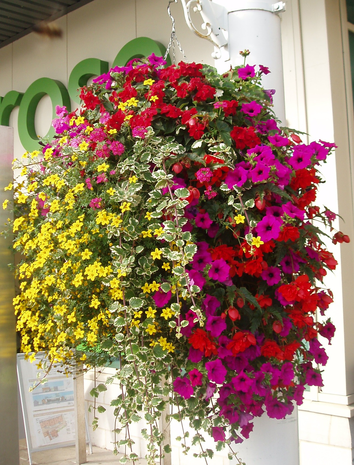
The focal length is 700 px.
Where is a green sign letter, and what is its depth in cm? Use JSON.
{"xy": [31, 108], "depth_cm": 396.2}
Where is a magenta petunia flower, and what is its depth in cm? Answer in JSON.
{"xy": [268, 228], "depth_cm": 176.2}
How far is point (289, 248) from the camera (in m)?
1.813
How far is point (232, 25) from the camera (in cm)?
196.0
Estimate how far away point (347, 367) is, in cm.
268.3
